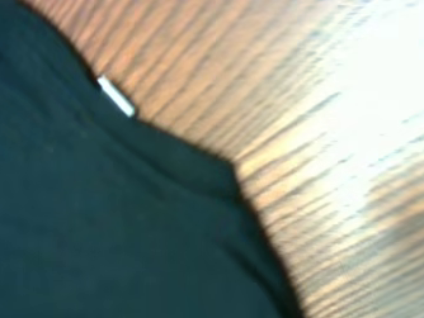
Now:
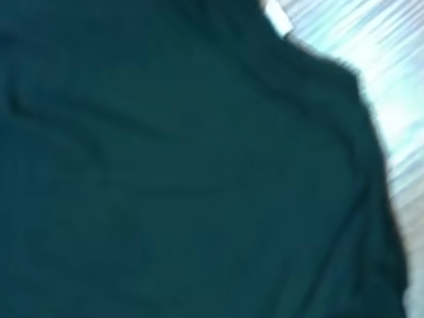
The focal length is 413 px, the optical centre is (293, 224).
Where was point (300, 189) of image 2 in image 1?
out of view
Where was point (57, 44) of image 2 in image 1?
[1, 207]
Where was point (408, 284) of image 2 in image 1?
out of view
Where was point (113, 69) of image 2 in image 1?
[64, 246]
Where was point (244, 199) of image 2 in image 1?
out of view
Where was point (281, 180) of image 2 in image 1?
out of view
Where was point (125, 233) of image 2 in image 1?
out of view
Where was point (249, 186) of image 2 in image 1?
out of view
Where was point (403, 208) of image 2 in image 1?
out of view
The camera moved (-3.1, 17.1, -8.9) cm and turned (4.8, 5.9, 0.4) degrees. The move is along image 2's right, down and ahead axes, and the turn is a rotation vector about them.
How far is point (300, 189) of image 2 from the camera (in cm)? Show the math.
Match in image 1: out of view, so can't triangulate
Depth by eye ≈ 32.2 cm
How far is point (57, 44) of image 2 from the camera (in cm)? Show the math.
Match in image 1: (1, 207)
Lens distortion: small
With the camera's turn undone = (1, 207) rotated by (-4.8, -5.9, -0.4) degrees = (-68, 244)
Disparity in y = 244 - 44 = 200 px
Pixels from centre = 244 - 224 = 20 px
Depth = (focal length * move down - pixels from centre * move ahead) / disparity = (413 * 17.1 - 20 * (-8.9)) / 200 = (7062.3 - (-178)) / 200 = 7240.3 / 200 = 36.2 cm
